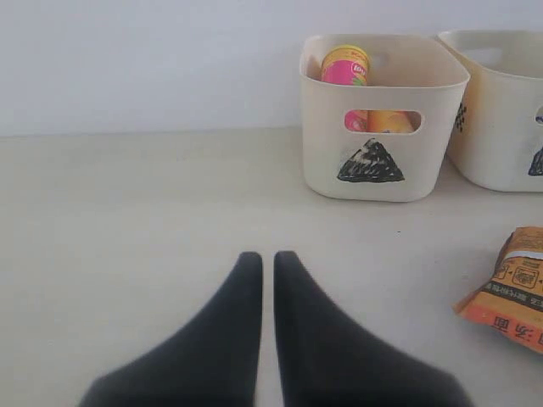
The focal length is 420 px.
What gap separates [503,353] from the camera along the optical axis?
32.5 centimetres

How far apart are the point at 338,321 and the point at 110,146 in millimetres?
630

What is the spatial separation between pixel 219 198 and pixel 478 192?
12.49 inches

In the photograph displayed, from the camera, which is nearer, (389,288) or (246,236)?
(389,288)

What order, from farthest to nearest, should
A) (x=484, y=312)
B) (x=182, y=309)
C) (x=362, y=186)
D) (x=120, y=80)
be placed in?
(x=120, y=80)
(x=362, y=186)
(x=182, y=309)
(x=484, y=312)

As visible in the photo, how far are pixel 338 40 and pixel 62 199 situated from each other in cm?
43.4

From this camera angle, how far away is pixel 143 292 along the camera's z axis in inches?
15.14

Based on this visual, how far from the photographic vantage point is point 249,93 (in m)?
0.664

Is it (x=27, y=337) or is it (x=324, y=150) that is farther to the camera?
(x=324, y=150)

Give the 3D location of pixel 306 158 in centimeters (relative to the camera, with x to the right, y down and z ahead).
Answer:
(4.4, -3.0, 50.0)

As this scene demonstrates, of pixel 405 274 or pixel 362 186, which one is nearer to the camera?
pixel 405 274

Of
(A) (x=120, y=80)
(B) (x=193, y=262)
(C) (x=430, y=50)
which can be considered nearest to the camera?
(B) (x=193, y=262)

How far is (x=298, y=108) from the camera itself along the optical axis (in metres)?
0.682

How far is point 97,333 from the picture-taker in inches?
13.70

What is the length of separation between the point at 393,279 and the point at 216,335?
13.79 inches

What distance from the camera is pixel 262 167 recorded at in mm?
580

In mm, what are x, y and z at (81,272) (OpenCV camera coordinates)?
(-183, 86, 410)

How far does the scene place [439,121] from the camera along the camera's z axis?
0.428m

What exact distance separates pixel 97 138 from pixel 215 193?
0.266 metres

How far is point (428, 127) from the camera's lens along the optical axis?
0.430 meters

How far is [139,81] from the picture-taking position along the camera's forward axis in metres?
0.646

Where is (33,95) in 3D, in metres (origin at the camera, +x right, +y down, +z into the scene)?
(-0.364, -0.137, 0.651)

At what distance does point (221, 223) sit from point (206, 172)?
4.76 inches
